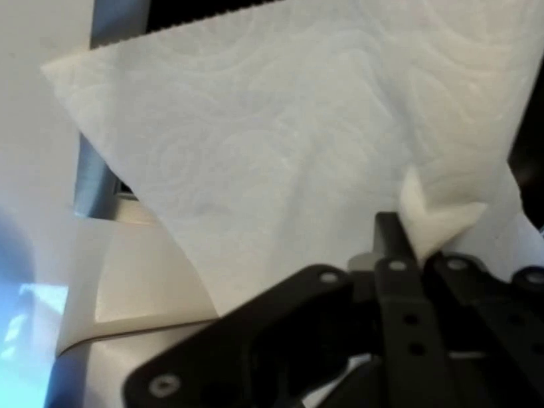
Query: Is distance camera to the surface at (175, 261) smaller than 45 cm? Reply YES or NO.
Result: YES.
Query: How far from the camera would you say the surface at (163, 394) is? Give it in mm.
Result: The surface at (163, 394) sits 85 mm from the camera.
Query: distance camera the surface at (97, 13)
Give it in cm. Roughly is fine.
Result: The depth of the surface at (97, 13) is 17 cm.
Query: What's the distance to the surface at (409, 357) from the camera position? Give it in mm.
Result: The surface at (409, 357) has a depth from the camera of 85 mm.
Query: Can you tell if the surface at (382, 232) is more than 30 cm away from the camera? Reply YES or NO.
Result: NO.
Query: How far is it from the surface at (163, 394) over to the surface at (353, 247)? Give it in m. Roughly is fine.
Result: The distance from the surface at (163, 394) to the surface at (353, 247) is 0.10 m.
